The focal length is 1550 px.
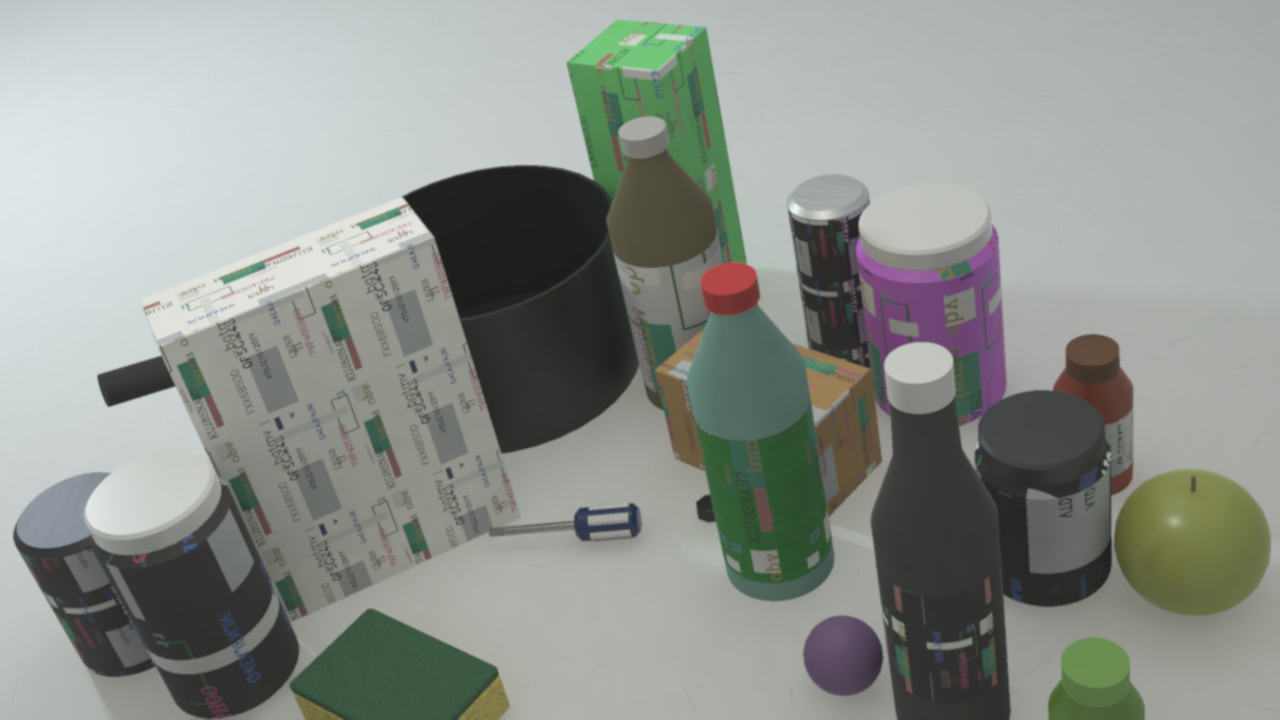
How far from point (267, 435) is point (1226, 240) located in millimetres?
681

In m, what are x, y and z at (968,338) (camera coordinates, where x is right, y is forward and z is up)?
(0.202, 0.952, 0.013)

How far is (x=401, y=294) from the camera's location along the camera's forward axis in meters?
0.887

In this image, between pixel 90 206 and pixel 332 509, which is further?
pixel 90 206

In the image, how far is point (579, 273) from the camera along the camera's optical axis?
3.326 feet

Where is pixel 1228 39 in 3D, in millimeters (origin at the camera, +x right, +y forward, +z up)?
(509, 1337, 277)

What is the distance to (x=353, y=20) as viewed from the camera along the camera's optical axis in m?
1.743

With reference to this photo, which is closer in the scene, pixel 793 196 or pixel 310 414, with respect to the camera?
pixel 310 414

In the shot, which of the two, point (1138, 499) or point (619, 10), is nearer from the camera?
point (1138, 499)

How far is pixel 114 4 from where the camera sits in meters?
1.932

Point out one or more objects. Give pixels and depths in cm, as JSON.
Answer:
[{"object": "jar", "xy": [192, 583], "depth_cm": 84.4}]

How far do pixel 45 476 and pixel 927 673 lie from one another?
2.287ft

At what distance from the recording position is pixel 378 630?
89.7cm

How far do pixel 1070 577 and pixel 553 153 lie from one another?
27.94 inches

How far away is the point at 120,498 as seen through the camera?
0.850 meters

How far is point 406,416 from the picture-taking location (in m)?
0.928

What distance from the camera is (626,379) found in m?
1.092

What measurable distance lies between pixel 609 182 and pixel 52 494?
427mm
